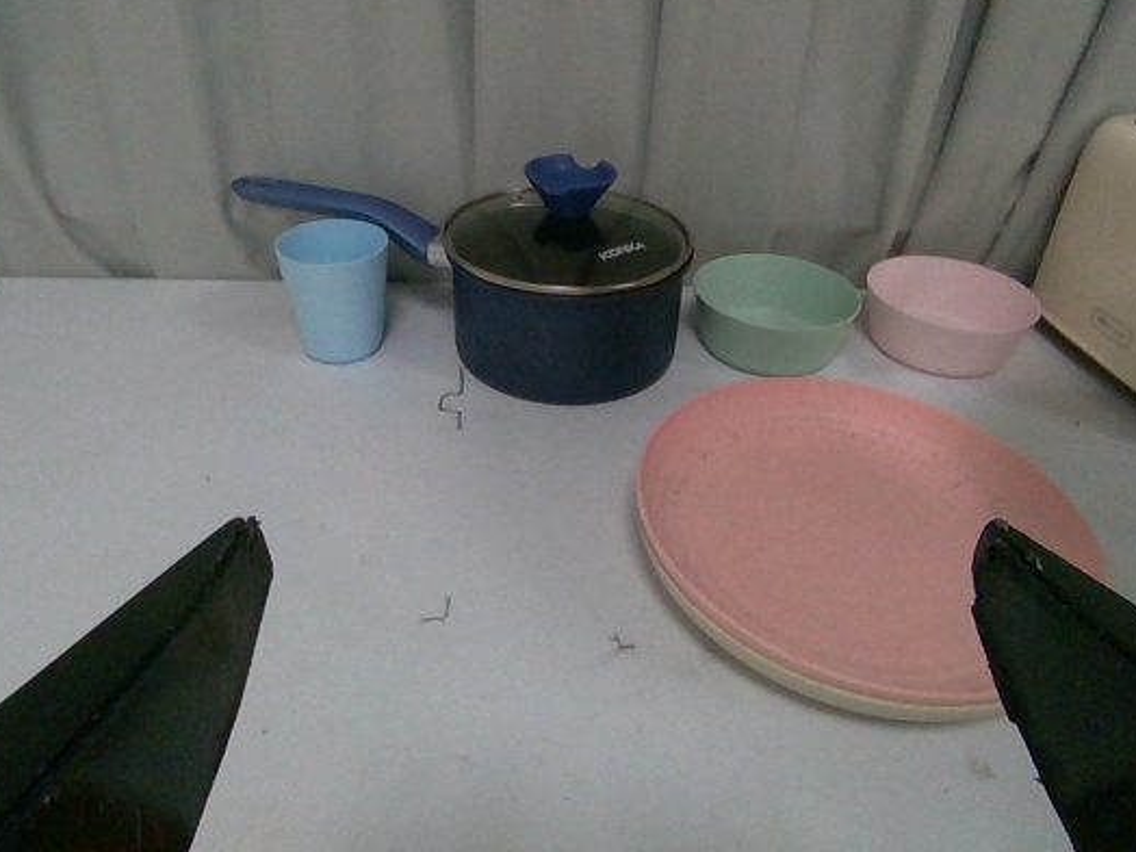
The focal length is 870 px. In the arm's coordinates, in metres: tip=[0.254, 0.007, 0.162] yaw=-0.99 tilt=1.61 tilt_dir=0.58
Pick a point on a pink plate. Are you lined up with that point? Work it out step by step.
Pink plate: at (850, 525)
Going straight down, the gripper lands: below the picture
Gap right in the picture: about 0.177 m
Gap up in the picture: about 0.284 m
Picture right, in the arm's axes = (cos(yaw), sin(yaw)) = (cos(-0.99), sin(-0.99)) = (0.549, -0.836)
Picture up, in the arm's axes = (-sin(yaw), cos(yaw)) = (0.836, 0.549)
Move = gap right * picture right + gap up * picture up = 0.177 * (0.549, -0.836) + 0.284 * (0.836, 0.549) = (0.335, 0.008) m
Target = tip + move = (0.254, 0.007) + (0.335, 0.008) = (0.589, 0.015) m
Length of the move = sqrt(0.335^2 + 0.008^2) = 0.335 m
Lined up (within 0.02 m)? 0.335 >= 0.02, so no
